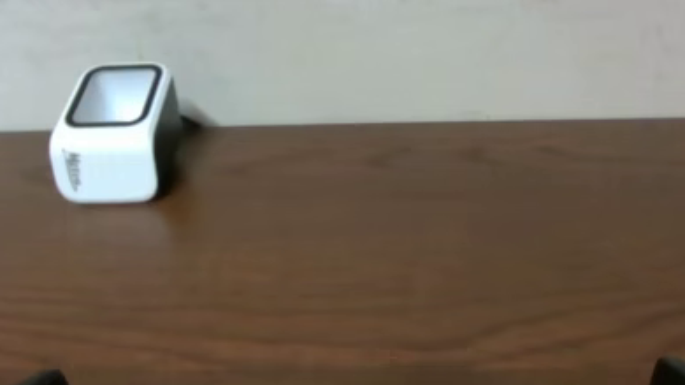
Along the viewing direction, how far away is the point at (598, 18)?
(A) 28.9 cm
(B) 54.0 cm
(C) 15.5 cm
B
What distance is the point at (367, 361) from the camera at?
(A) 31.7 cm
(B) 119.5 cm
(C) 16.4 cm
(D) 61.6 cm
A
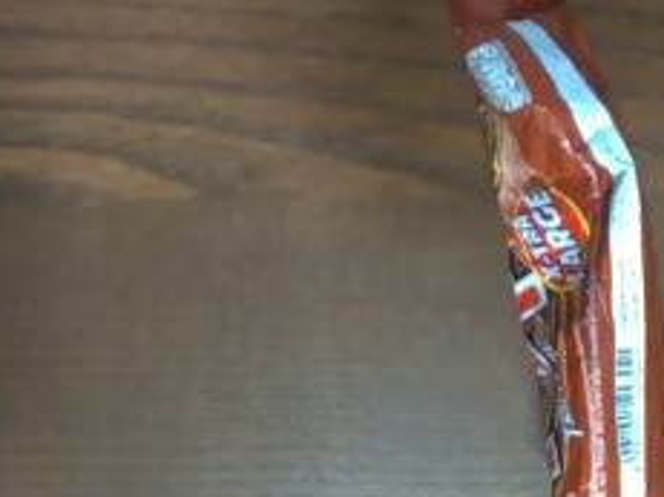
Along the viewing direction, how far away is the point at (225, 245)?
(A) 29.0 cm
(B) 46.6 cm
A
What distance is the point at (409, 199) from the camera at?
(A) 52.9 cm
(B) 28.2 cm
B
